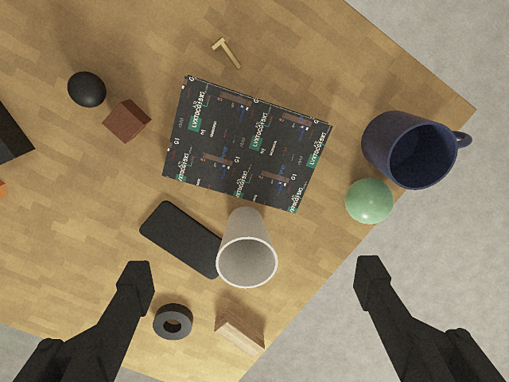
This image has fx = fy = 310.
- left or right from the jaws to the hex key at x=227, y=52: left
- tool tip to the point at x=274, y=286: 403 mm
- left/right shift for the cup at x=246, y=254: 7 mm left
- the phone at x=183, y=238 horizontal side vs hand: left
